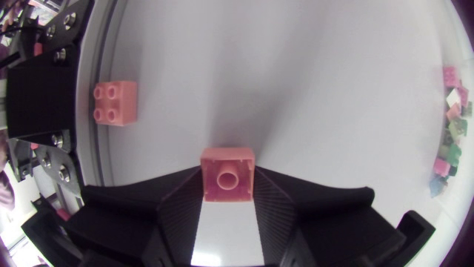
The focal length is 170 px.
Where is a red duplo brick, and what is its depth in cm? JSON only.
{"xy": [228, 170], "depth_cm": 9.7}
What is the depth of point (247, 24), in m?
0.104
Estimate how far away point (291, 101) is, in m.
0.111
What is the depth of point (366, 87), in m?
0.105
